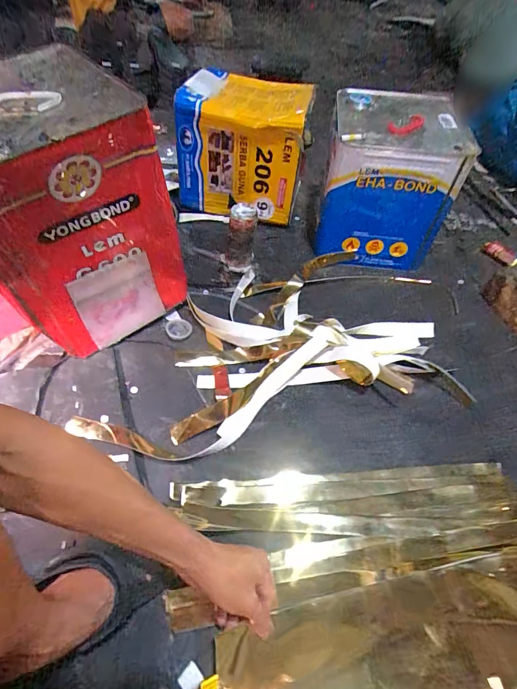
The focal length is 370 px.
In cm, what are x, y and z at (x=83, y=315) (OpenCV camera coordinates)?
(-28.5, -4.8, 60.7)

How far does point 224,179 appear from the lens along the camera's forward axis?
808mm

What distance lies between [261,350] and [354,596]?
1.242 ft

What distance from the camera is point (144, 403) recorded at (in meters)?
0.615

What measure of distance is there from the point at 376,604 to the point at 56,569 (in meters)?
0.383

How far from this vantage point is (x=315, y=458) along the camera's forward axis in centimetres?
59.1

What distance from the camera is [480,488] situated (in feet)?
1.828

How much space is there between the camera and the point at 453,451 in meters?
0.590

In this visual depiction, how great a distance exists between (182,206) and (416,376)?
655 mm

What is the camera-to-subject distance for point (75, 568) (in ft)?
1.432

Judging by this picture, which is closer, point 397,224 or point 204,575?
point 204,575

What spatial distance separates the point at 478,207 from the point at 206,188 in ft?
2.360

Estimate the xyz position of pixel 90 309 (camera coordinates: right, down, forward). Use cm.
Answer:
(-27.3, -5.8, 60.8)

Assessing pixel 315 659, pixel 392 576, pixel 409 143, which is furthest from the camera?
pixel 409 143

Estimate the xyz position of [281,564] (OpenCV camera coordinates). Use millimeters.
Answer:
(31, 290, 495)

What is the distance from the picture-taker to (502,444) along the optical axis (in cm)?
59.5

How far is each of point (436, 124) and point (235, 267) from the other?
44.2cm

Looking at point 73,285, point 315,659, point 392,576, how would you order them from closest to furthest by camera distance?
point 315,659 → point 392,576 → point 73,285

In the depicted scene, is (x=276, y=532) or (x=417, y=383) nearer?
(x=276, y=532)

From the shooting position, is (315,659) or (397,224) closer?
(315,659)

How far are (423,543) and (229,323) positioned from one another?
44.3 cm

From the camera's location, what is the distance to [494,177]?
991 millimetres

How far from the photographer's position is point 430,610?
44.6cm
